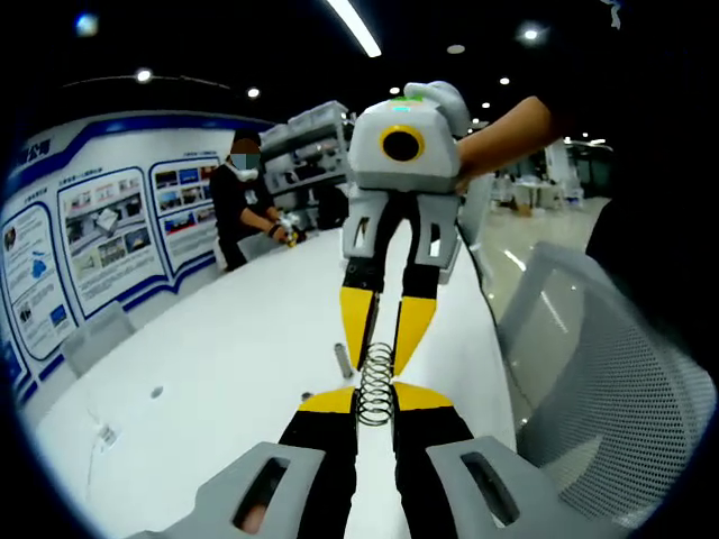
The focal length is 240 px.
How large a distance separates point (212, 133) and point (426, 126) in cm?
302.2

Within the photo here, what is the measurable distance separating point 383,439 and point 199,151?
2.87m

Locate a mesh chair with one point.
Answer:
[607,371]

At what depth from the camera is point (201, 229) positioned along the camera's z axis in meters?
1.99

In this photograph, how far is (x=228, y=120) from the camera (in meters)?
2.14

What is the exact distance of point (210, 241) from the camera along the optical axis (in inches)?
82.70

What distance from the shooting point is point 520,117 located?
0.20 metres

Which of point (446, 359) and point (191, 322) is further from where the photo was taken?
point (191, 322)

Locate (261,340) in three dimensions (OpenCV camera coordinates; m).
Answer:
(-0.223, 0.139, 0.456)

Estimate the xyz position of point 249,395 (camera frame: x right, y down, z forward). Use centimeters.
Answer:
(-18.1, 18.7, 30.4)

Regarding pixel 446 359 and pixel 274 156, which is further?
pixel 274 156

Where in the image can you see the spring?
(378,377)

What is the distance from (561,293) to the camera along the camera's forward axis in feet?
0.76

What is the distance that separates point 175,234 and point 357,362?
241.8 centimetres

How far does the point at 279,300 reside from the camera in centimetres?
64.9

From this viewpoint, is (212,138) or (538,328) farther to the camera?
(212,138)

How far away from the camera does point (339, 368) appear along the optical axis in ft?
1.12

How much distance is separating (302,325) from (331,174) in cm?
199.9

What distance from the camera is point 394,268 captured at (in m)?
0.71
